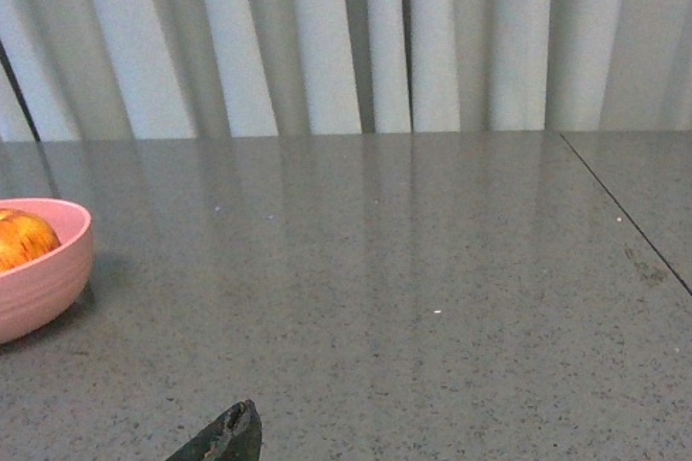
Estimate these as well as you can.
| the bowl near (17, 300) distance from fingertips | 12.4 in. |
| gripper advance needed to reach the apple near (10, 238) | 8.9 in. |
| side offset from the gripper to the apple near (10, 238) | 10.1 in to the left. |
